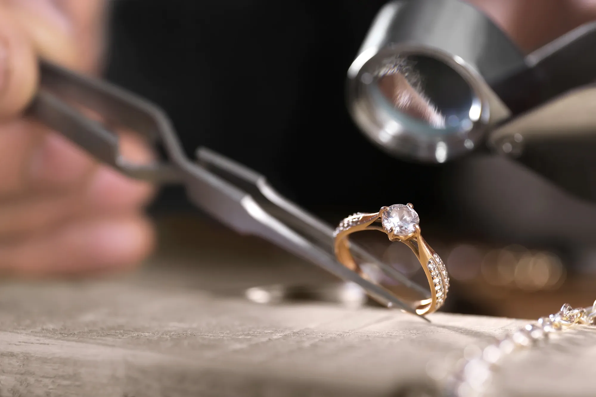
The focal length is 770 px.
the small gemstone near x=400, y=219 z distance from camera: 127 mm
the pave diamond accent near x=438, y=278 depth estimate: 130 mm
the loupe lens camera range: 156 mm
